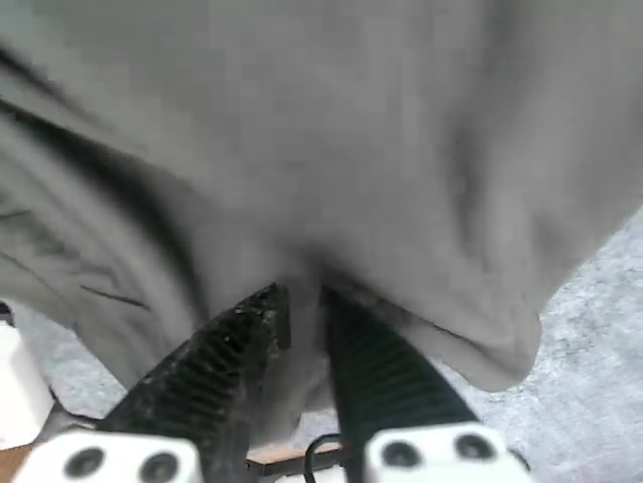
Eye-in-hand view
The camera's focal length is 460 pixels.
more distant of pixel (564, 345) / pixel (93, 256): Pixel (564, 345).
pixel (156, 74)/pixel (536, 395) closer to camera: Pixel (156, 74).
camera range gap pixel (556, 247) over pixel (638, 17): 4 centimeters.
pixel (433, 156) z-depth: 12 centimeters.
